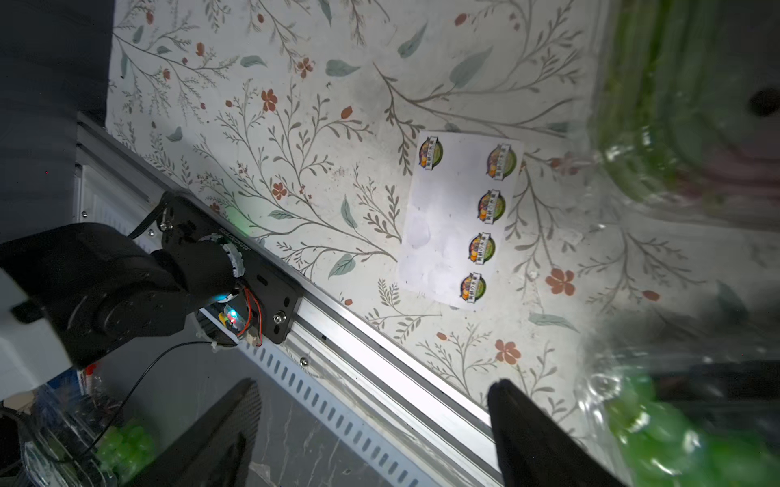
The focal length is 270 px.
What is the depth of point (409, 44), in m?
0.20
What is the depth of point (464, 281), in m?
0.21
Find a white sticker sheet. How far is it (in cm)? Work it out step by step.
Location: (460, 220)
Opposite edges: (406, 212), (506, 227)
Span in pixels = √((506 - 406)² + (227 - 212)²) = 101 px
Real span ≈ 7.5 cm
Distance from the camera = focal length · real span / span in pixels = 270 · 7.5 / 101 = 20.0 cm
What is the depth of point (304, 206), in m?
0.26
